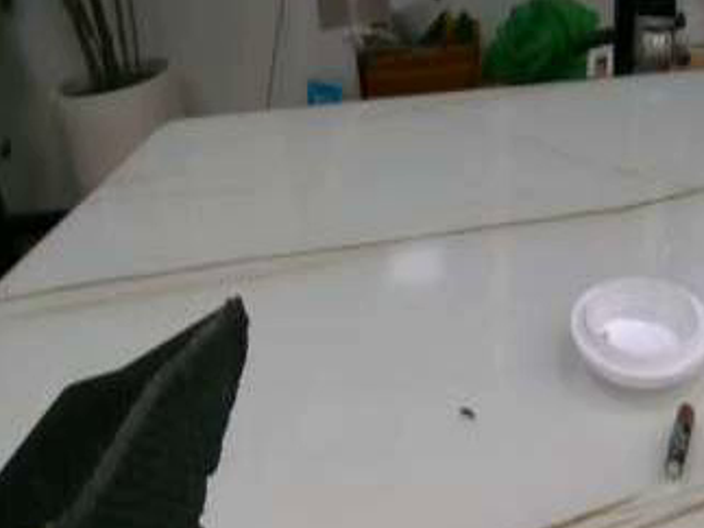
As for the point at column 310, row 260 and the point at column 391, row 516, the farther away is the point at column 310, row 260.
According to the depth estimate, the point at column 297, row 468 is 41 centimetres from the camera.
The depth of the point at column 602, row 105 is 75 centimetres.
